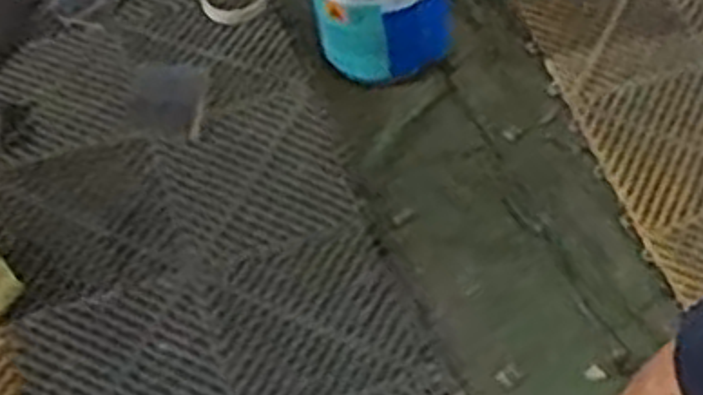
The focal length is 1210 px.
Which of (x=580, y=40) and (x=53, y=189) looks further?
(x=580, y=40)

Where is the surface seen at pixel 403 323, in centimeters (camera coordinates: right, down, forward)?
(5.6, 13.7, 132.1)

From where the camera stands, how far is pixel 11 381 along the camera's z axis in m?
1.251

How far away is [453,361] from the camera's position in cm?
129.8

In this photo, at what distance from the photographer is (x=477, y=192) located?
1426 mm

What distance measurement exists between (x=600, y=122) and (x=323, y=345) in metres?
0.455

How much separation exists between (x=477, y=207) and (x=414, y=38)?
0.736ft

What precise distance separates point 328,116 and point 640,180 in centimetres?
38.3

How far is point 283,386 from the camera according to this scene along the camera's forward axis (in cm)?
126.0

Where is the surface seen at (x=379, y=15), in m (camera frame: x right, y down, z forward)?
(0.033, -0.213, 1.410)

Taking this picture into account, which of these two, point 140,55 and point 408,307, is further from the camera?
point 140,55

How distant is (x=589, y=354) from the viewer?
51.23 inches

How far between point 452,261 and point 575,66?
0.333 meters

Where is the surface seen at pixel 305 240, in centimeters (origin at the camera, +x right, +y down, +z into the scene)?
(-5.2, 4.8, 136.9)

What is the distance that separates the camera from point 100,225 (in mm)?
1353

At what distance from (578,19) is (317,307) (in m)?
0.544

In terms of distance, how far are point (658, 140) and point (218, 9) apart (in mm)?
583

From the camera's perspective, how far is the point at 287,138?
1444mm

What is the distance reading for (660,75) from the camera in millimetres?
1510

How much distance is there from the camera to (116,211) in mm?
1365
